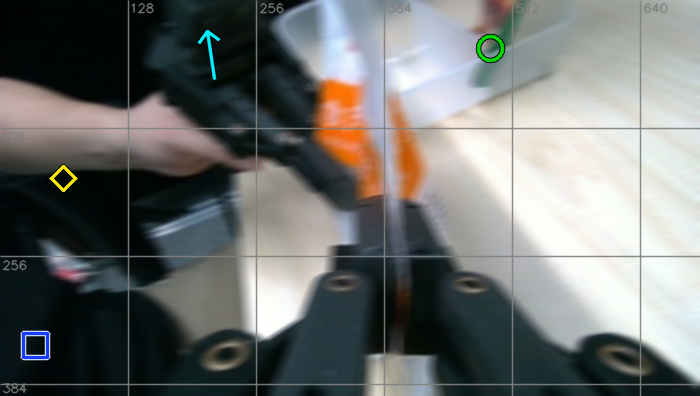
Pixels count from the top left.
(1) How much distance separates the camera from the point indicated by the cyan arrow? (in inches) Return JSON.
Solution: {"value_in": 7.2}
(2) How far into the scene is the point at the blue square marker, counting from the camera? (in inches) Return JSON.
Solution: {"value_in": 10.0}
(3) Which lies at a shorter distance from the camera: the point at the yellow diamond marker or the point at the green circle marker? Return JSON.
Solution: {"value": "point at the green circle marker"}
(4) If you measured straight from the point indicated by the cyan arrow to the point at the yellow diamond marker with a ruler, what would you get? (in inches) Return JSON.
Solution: {"value_in": 13.7}
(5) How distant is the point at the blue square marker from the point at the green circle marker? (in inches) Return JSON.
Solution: {"value_in": 15.8}
